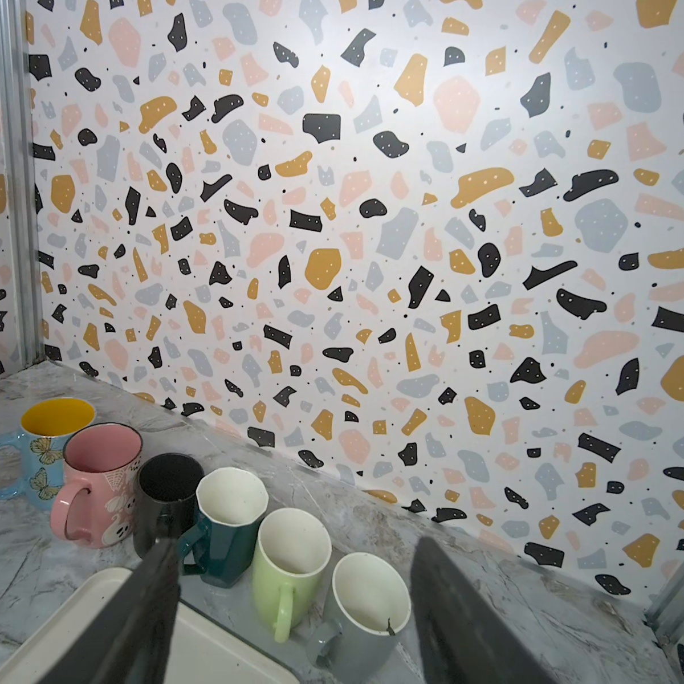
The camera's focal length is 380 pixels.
Prompt: Does shifting the pink mug at (93,504) leftward increase its distance from the gripper?
Response: yes

Prompt: is the light green mug at (290,559) farther than 30 centimetres from the gripper fingertips, measured straight-line?
Response: yes

Prompt: To bring the pink mug at (93,504) to the dark green mug at (233,500), should the robot move it toward the left or the right side of the image?
Response: right

